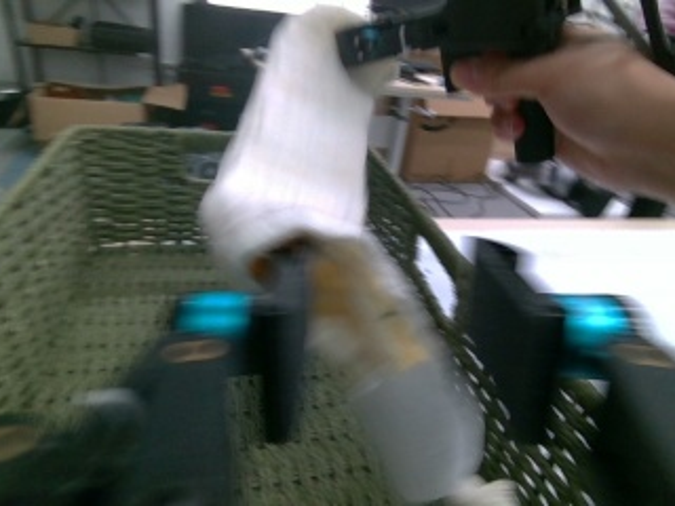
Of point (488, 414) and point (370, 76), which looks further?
point (370, 76)

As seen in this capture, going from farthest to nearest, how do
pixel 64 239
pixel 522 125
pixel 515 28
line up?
pixel 64 239, pixel 522 125, pixel 515 28

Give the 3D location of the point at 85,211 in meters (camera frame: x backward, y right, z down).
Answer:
(-0.390, -0.215, -0.035)

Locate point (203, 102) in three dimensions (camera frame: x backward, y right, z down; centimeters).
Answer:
(-274.5, -80.3, -90.7)

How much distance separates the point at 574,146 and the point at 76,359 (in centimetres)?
34.0

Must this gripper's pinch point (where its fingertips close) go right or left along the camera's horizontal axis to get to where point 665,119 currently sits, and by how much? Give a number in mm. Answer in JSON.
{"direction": "right", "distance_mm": 131}

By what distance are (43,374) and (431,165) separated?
8.238ft

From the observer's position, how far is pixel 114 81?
2873 millimetres

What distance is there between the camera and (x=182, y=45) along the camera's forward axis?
9.086ft

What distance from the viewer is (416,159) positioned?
257.1 cm

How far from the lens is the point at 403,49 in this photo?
246 millimetres

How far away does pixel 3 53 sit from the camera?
2628 mm

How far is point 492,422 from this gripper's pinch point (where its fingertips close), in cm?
16.2

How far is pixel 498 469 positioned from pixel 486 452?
0.038ft

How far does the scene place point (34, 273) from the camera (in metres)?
0.283

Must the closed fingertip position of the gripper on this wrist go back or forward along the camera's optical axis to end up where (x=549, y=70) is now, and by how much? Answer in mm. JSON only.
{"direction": "forward", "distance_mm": 111}

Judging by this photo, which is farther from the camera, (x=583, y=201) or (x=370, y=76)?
(x=583, y=201)

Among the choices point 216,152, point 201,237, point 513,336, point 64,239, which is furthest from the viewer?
point 201,237

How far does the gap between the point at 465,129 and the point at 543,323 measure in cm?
268.1

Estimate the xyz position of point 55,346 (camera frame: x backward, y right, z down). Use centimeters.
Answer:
(-31.4, -19.3, 6.4)

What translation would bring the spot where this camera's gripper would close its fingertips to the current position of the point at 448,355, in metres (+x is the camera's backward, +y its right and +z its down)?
(-0.165, 0.055, 0.056)

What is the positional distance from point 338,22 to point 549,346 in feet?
0.791

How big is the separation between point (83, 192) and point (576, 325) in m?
0.407

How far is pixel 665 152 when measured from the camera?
20.1 cm

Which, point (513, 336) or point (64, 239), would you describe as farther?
point (64, 239)

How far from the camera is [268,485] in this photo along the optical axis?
0.809 ft

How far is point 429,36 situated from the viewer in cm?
24.0
